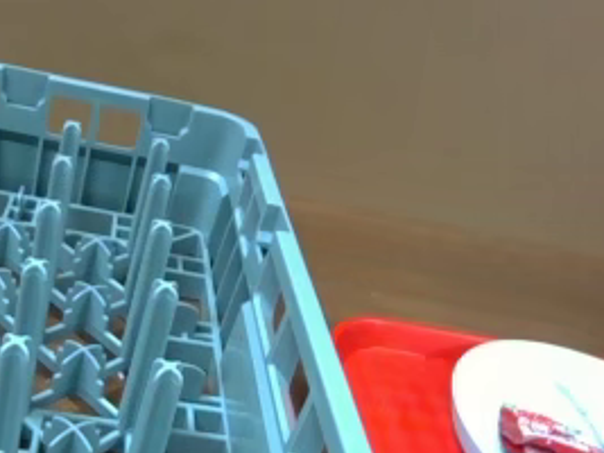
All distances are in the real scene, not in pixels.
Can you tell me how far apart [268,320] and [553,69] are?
0.407m

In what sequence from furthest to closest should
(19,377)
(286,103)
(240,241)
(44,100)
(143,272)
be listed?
(286,103)
(44,100)
(240,241)
(143,272)
(19,377)

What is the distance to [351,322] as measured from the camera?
0.460m

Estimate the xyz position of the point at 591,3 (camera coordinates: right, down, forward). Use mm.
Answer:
(220, -173, 625)

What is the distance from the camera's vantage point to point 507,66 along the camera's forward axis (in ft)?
2.090

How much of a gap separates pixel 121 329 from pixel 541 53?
0.420 metres

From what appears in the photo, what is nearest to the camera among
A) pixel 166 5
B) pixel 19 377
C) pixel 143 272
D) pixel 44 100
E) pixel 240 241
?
pixel 19 377

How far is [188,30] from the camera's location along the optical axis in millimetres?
573

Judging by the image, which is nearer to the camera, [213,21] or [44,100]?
[44,100]

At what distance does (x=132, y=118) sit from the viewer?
48.2 centimetres

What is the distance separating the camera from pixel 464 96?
643mm

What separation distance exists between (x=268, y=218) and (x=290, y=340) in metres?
0.086

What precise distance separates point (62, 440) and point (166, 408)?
0.064m

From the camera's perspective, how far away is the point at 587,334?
58.7cm

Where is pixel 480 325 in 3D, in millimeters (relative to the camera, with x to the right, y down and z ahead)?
(124, 71, 550)

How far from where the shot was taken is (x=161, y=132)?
48.3 centimetres

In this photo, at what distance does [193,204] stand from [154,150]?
0.160 ft

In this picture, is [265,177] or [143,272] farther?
[265,177]

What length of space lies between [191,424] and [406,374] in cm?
16.2

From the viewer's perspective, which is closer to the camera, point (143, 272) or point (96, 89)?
point (143, 272)

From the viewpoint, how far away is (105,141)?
48.2 centimetres

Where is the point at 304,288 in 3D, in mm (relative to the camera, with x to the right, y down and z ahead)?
(0, 26, 311)

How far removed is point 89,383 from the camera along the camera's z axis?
33.0 centimetres
